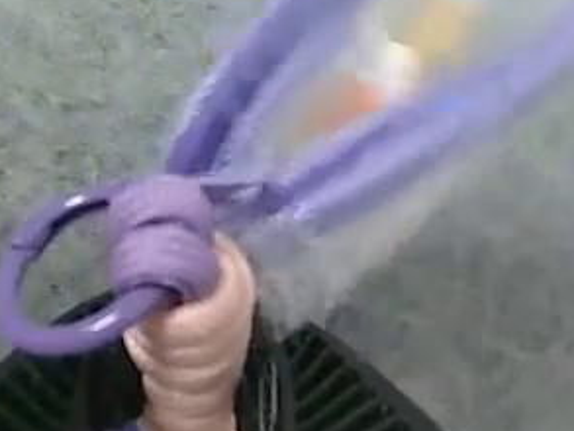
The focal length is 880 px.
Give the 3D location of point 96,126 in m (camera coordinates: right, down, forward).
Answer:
(-0.081, -0.038, 0.372)

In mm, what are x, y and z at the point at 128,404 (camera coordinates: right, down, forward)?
(-21, 25, 120)

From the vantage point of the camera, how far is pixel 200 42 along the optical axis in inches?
16.27

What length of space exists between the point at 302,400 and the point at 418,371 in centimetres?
23.7

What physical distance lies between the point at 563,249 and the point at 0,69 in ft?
0.839

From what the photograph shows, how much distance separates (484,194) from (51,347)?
31.4cm

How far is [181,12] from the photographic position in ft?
1.382

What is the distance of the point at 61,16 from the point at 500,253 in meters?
0.225

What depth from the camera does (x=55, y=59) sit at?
0.388 m

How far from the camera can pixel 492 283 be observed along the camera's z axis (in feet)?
1.211

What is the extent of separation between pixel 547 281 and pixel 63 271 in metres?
0.197

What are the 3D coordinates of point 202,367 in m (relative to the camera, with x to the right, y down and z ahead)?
(-0.011, 0.019, 0.115)

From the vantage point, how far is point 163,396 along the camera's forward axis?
0.120 m

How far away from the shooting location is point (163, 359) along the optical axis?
11.4 cm

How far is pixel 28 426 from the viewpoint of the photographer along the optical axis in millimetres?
99

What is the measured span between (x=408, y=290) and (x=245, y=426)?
9.52 inches

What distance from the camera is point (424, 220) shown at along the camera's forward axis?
38.0 cm

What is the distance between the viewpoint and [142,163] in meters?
0.366
